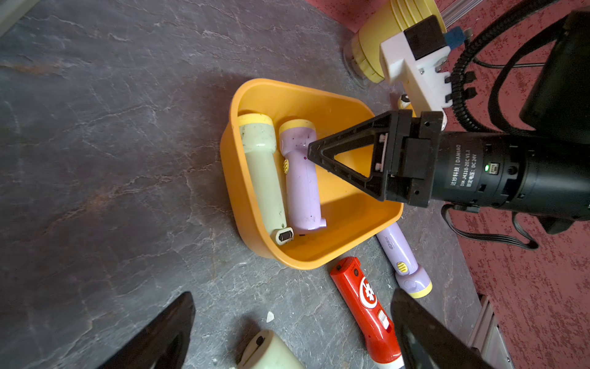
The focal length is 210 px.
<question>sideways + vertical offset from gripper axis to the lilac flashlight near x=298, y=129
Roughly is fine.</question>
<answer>It's 1 cm right and 3 cm up.</answer>
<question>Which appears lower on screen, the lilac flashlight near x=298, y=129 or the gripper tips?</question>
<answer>In the picture, the gripper tips appear lower than the lilac flashlight near x=298, y=129.</answer>
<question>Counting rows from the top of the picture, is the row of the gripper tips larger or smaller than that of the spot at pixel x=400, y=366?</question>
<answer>The row number is smaller for the gripper tips.</answer>
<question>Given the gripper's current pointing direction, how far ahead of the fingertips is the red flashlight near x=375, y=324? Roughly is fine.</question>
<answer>8 cm more.</answer>
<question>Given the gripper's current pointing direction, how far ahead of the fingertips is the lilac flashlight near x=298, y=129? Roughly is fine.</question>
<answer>17 cm more.</answer>
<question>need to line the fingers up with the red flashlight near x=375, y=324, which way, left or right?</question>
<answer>Confirmed: right.</answer>
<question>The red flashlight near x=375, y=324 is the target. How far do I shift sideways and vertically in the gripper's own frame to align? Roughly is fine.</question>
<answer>Move the gripper 10 cm right and 16 cm down.</answer>
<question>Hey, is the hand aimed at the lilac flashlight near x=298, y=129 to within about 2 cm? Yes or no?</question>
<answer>no</answer>
